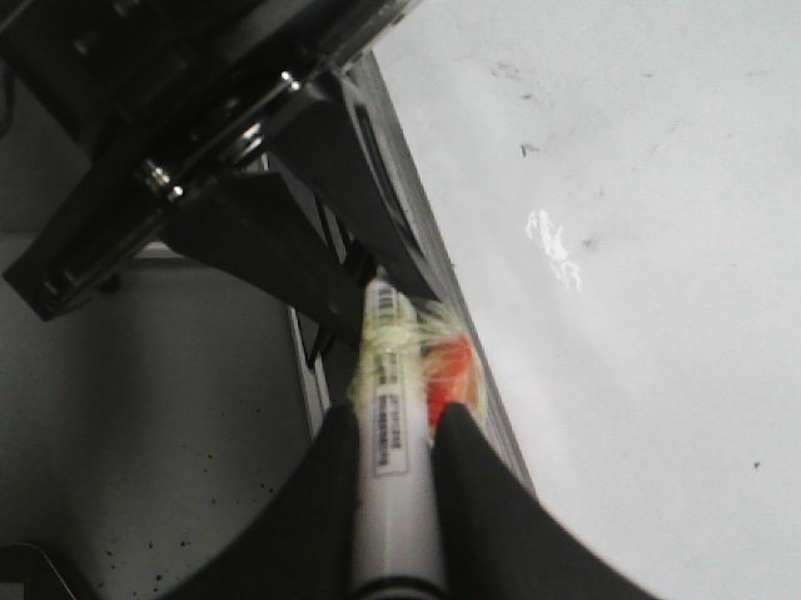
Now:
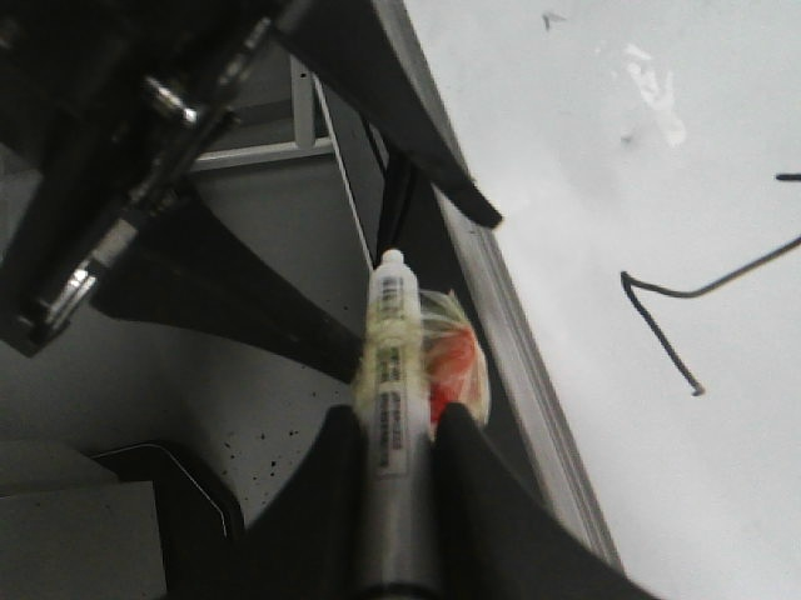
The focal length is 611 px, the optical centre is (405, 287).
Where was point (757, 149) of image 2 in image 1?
[692, 260]
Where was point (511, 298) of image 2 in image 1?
[484, 370]
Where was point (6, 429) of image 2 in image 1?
out of view
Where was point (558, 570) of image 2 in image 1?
on the gripper
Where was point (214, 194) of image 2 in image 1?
[139, 284]
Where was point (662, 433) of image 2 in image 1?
[617, 490]
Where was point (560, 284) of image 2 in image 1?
[528, 359]
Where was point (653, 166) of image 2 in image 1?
[610, 268]
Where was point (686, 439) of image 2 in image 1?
[638, 496]
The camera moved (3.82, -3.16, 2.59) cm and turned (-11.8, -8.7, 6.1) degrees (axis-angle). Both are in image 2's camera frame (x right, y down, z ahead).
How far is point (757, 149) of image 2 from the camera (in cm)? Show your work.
Match in image 1: (692, 260)
Lens distortion: small
With the camera's turn undone = (692, 260) rotated by (11.8, 8.7, -6.1) degrees = (817, 82)
Shift in y = 82 - 149 = -67 px
Pixels from centre = 82 - 287 = -205 px
Depth = (focal length * move down - pixels from centre * move ahead) / shift = (611 * (-3.16) - (-205) * 2.59) / (-67) = (-1930.76 - (-530.95)) / (-67) = -1399.81 / (-67) = 20.9 cm
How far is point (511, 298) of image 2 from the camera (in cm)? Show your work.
Match in image 1: (484, 370)
Lens distortion: small
With the camera's turn undone = (484, 370) rotated by (11.8, 8.7, -6.1) degrees = (582, 230)
Shift in x = 582 - 511 = 71 px
Pixels from centre = 582 - 405 = 177 px
Depth = (focal length * move right - pixels from centre * move ahead) / shift = (611 * 3.82 - 177 * 2.59) / 71 = (2334.02 - 458.43) / 71 = 1875.59 / 71 = 26.4 cm
